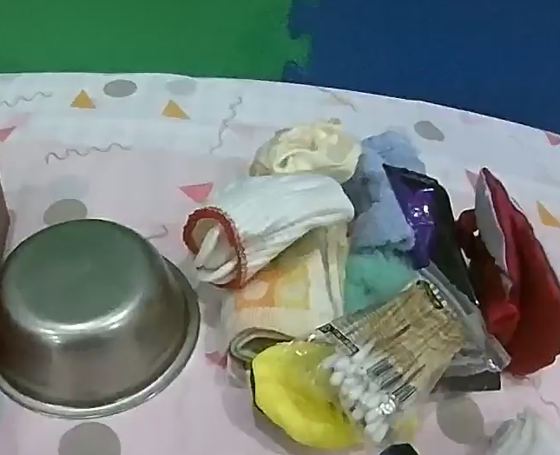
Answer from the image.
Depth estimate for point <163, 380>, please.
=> 27 centimeters
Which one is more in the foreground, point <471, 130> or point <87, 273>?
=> Point <87, 273>
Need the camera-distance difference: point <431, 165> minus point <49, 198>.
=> 11 centimeters
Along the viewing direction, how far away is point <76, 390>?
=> 24 centimeters
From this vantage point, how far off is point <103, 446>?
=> 23 centimeters
